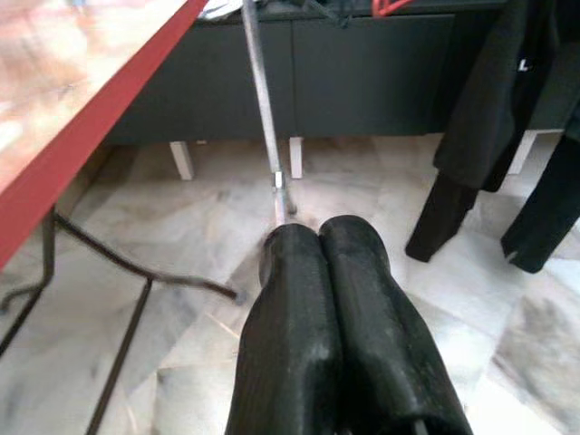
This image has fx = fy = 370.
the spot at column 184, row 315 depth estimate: 0.883 m.
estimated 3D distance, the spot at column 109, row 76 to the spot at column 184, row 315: 0.780 m.
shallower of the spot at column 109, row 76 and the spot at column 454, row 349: The spot at column 109, row 76.
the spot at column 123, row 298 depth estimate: 0.910 m.
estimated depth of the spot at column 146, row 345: 0.826 m.
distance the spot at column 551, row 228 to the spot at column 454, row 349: 0.329 m.
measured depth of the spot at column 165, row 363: 0.797 m.
